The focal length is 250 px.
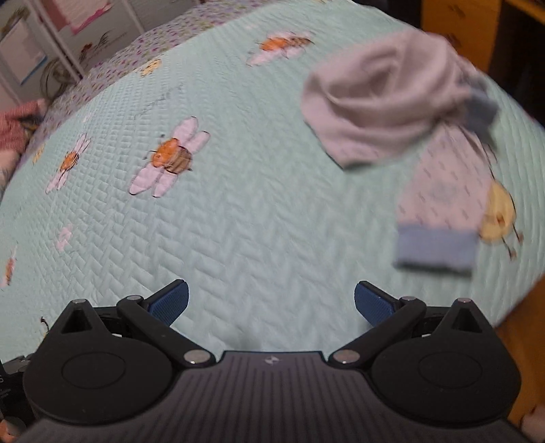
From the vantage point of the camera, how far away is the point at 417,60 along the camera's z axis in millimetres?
177

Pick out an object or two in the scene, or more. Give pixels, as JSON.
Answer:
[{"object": "garment", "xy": [391, 106]}, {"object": "blue cuff", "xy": [436, 250]}]

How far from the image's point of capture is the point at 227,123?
282mm

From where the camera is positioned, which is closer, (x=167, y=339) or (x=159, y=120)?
(x=167, y=339)

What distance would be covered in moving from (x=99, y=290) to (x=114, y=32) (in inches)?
94.92

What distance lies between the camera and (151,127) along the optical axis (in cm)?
33.7

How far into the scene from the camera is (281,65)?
312 millimetres

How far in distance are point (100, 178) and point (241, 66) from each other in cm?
27.8

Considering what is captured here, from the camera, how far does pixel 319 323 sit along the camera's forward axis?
16.5 cm

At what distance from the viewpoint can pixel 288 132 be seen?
9.74 inches

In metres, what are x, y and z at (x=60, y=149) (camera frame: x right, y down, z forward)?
(-0.565, -0.195, 0.477)

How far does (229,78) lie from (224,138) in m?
0.135

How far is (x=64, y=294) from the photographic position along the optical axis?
24.3cm

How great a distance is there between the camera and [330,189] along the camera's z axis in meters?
0.208

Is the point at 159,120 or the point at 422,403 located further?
the point at 159,120

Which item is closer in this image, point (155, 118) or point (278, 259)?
point (278, 259)

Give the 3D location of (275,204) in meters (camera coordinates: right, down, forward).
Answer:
(0.001, -0.016, 0.215)

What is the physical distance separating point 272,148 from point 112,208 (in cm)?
21.3
